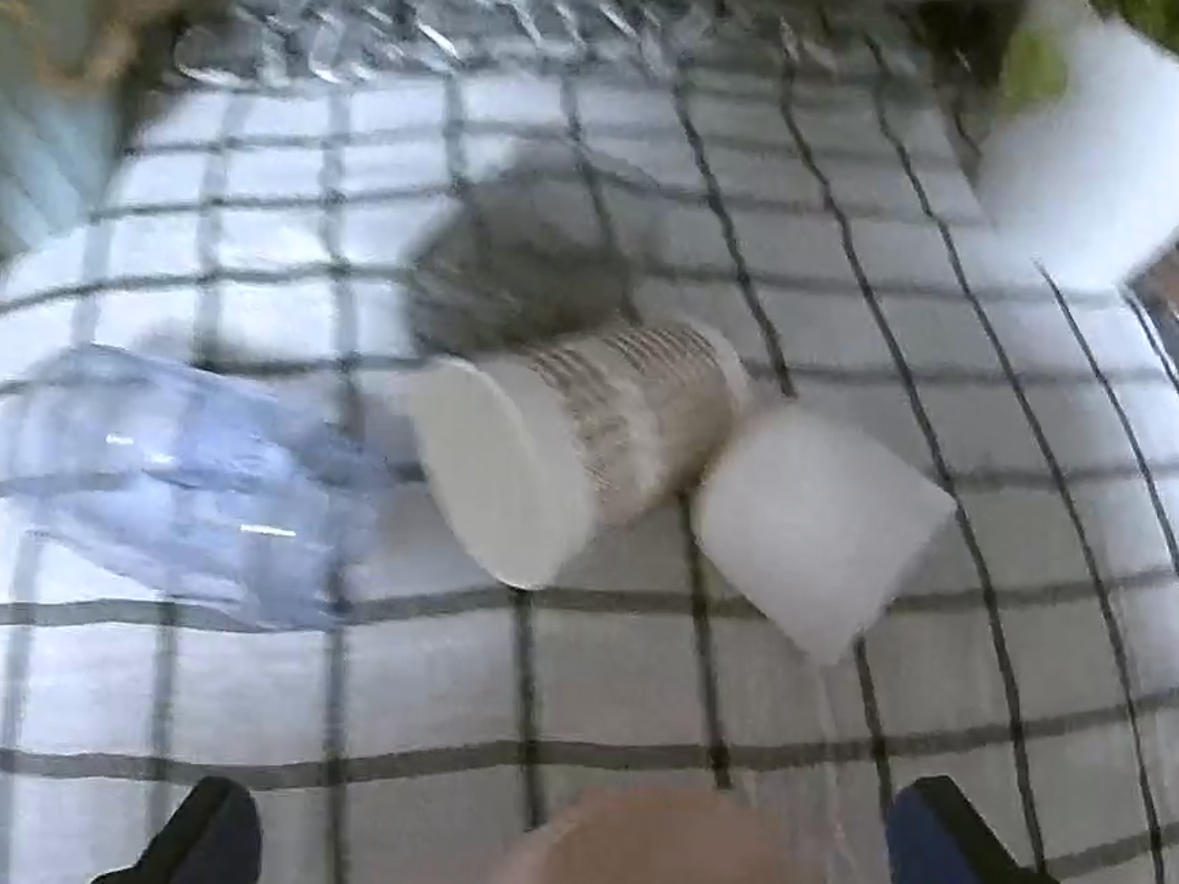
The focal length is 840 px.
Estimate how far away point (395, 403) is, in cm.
30.7
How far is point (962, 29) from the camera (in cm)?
40.4
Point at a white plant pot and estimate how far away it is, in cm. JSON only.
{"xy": [1116, 150], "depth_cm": 29.9}
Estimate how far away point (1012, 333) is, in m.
0.358
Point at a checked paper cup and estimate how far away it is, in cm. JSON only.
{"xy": [585, 450], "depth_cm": 22.9}
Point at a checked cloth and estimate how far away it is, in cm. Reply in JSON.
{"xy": [312, 695], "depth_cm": 25.6}
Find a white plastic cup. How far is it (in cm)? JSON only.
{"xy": [823, 525], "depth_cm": 23.2}
